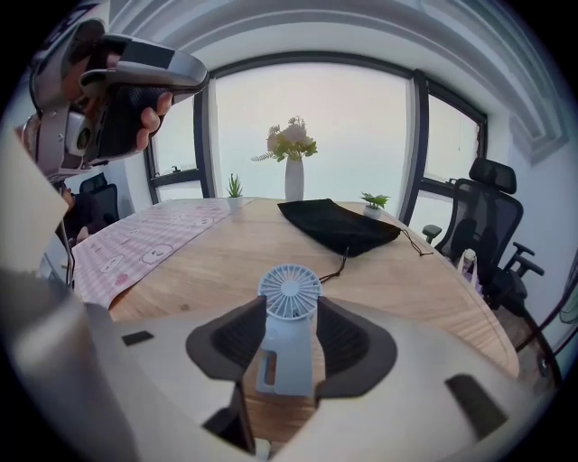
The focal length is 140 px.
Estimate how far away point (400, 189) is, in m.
0.939
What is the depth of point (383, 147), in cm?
83.1
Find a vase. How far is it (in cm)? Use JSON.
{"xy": [293, 169], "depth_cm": 47.3}
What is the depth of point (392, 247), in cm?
28.3
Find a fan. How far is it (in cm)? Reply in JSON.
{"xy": [292, 288], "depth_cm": 14.4}
